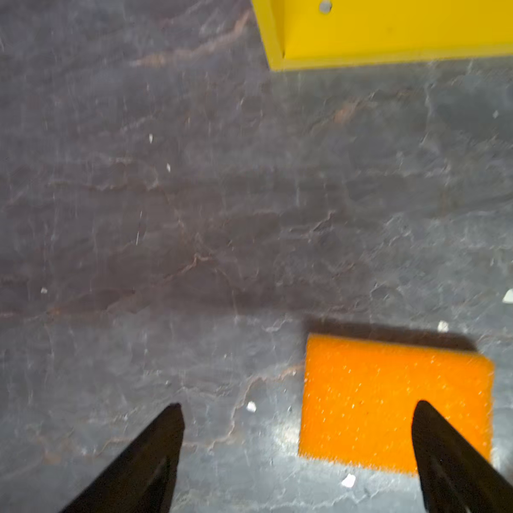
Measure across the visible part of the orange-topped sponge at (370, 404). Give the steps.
Physical size ~ 11.1 cm
Endpoints: (303, 397), (490, 419)
Size in the image = sqrt((490 - 303)**2 + (419 - 397)**2) = 188 px
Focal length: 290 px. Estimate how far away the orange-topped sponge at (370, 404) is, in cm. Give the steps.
Distance = focal length * physical size / size in the image = 290 * 11.1 / 188 = 17.1 cm
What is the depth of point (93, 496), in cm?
6.1
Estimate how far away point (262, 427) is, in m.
0.205
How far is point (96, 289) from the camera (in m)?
0.229
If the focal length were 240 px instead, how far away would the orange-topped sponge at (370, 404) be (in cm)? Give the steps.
Distance = focal length * physical size / size in the image = 240 * 11.1 / 188 = 14.2 cm
